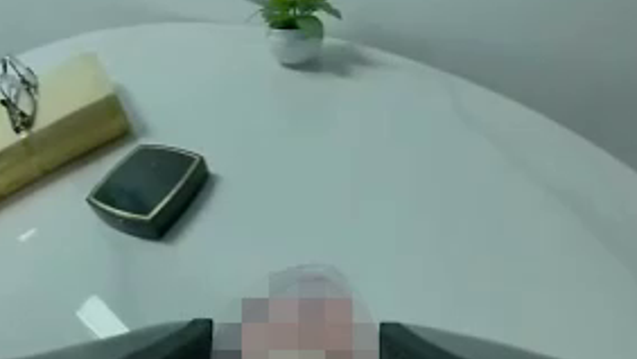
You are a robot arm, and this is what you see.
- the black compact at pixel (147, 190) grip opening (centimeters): 7.1
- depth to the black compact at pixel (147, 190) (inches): 8.4
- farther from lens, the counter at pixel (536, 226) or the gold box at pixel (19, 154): gold box
